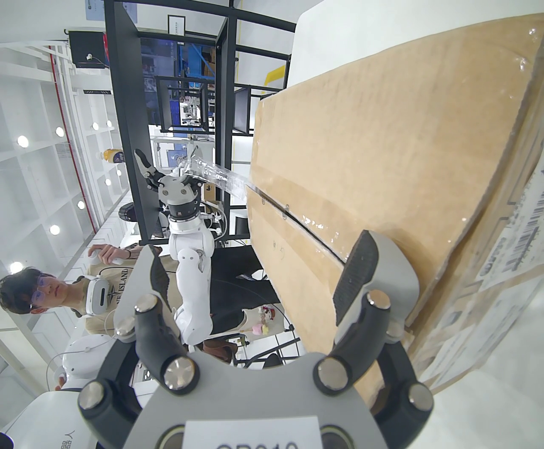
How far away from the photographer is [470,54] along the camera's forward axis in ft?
0.20

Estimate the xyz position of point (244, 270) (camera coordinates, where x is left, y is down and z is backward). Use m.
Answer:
(0.111, 0.222, -1.039)

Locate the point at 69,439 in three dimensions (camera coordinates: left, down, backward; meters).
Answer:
(0.325, 0.349, -0.300)

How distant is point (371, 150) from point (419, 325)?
86 millimetres

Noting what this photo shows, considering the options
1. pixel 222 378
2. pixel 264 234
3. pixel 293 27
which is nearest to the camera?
pixel 222 378

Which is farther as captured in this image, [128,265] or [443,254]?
[128,265]

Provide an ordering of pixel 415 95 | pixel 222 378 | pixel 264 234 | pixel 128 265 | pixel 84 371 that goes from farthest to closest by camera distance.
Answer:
pixel 128 265, pixel 84 371, pixel 264 234, pixel 415 95, pixel 222 378

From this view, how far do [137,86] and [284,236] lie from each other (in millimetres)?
882

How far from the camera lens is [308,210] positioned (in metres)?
0.17

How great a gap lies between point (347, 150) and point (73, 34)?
14.148ft

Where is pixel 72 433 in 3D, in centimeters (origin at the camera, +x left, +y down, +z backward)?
(32.8, 34.7, -31.1)

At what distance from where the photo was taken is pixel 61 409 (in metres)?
0.34

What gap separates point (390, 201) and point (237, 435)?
0.10 metres

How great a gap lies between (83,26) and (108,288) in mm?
3675

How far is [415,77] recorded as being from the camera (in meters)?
0.08

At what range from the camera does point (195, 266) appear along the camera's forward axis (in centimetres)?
49.5

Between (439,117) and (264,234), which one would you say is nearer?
(439,117)

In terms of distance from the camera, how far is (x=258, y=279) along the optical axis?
108.6cm

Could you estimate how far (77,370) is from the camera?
442mm

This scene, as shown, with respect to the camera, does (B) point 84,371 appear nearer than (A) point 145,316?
No

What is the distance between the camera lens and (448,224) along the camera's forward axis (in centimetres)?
7.3

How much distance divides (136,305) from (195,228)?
0.42 m

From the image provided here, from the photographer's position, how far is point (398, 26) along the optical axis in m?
0.24
